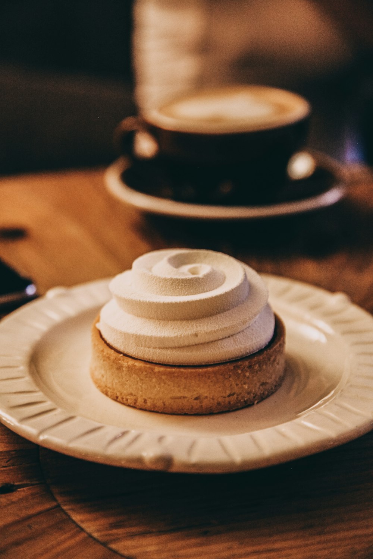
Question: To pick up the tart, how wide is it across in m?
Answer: 0.081 m.

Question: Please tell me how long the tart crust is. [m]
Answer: 0.080 m.

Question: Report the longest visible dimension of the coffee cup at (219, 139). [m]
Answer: 0.124 m.

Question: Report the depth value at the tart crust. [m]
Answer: 0.356 m.

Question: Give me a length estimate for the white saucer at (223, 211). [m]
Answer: 0.142 m.

